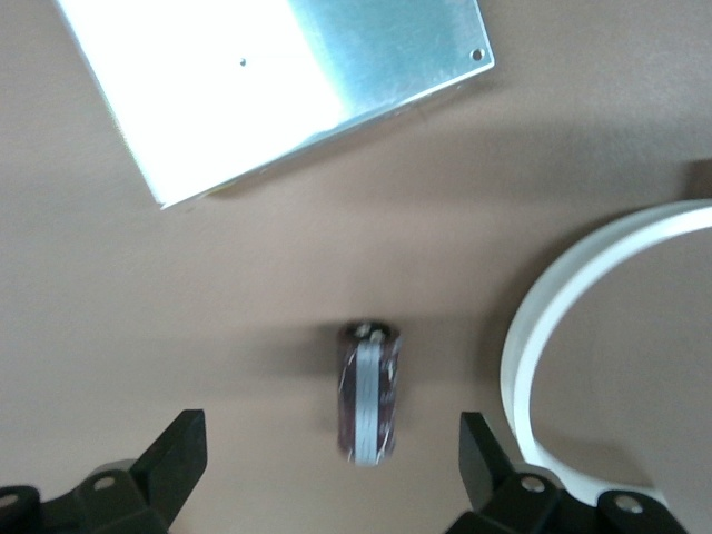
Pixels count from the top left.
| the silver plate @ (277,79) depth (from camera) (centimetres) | 14.8 |
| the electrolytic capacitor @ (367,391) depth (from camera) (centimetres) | 19.0 |
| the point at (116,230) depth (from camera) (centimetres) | 20.6 |
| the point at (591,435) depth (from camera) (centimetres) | 22.1 |
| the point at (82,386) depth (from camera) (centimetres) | 23.1 |
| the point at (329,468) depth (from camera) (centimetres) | 23.8 |
